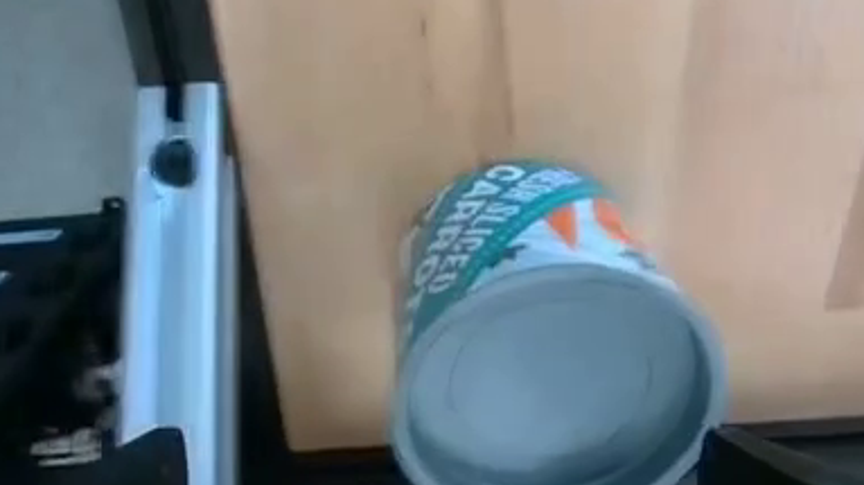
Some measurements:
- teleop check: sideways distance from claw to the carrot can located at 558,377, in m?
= right 0.023
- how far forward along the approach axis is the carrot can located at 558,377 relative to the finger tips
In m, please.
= 0.036
